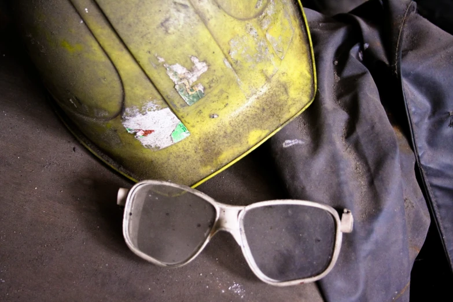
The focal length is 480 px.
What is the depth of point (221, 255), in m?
0.319
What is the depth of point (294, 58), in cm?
34.0
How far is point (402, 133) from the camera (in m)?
0.349
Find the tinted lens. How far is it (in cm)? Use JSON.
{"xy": [169, 223], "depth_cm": 32.0}
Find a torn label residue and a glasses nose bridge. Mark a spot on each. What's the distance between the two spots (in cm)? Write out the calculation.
Torn label residue: at (156, 128), depth ≈ 31.8 cm
Glasses nose bridge: at (229, 221), depth ≈ 31.0 cm
Offset across the image ≈ 7.7 cm
Depth offset = 31.8 - 31.0 = 0.8 cm
Straight-line distance = √(offset across the image² + depth offset²) = √(7.7² + 0.8²) = 7.7 cm
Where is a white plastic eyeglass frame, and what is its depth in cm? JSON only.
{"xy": [235, 227], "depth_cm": 31.0}
